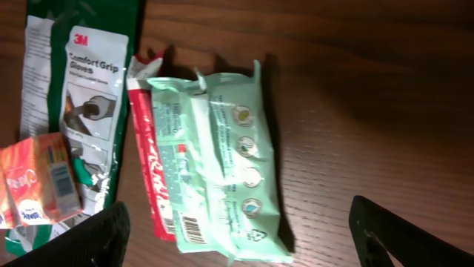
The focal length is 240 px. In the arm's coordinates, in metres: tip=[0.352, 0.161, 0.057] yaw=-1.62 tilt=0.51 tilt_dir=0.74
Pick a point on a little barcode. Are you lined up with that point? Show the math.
Little barcode: at (191, 228)
Where the gripper would land: (267, 185)
Offset right in the picture ≈ -0.052 m
Offset up in the picture ≈ -0.035 m
Picture right, in the arm's axes = (cos(yaw), sin(yaw)) = (cos(-1.62), sin(-1.62)) = (-0.049, -0.999)
Picture up, in the arm's axes = (-sin(yaw), cos(yaw)) = (0.999, -0.049)
Move = offset right × picture right + offset up × picture up = -0.052 × (-0.049, -0.999) + (-0.035) × (0.999, -0.049) = (-0.032, 0.054) m
Target = tip + move = (0.352, 0.161) + (-0.032, 0.054) = (0.320, 0.215) m
Length of the move = √((-0.032)² + 0.054²) = 0.063 m
Lined up (within 0.02 m)? 0.063 ≥ 0.02, so no
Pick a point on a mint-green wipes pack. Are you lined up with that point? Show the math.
Mint-green wipes pack: at (230, 170)
Where the gripper would land: (267, 185)
Offset right in the picture ≈ -0.022 m
Offset up in the picture ≈ 0.008 m
Picture right, in the arm's axes = (cos(yaw), sin(yaw)) = (cos(-1.62), sin(-1.62)) = (-0.049, -0.999)
Picture up, in the arm's axes = (-sin(yaw), cos(yaw)) = (0.999, -0.049)
Move = offset right × picture right + offset up × picture up = -0.022 × (-0.049, -0.999) + 0.008 × (0.999, -0.049) = (0.009, 0.022) m
Target = tip + move = (0.352, 0.161) + (0.009, 0.022) = (0.361, 0.183) m
Length of the move = √(0.009² + 0.022²) = 0.024 m
Lined up (within 0.02 m)? 0.024 ≥ 0.02, so no
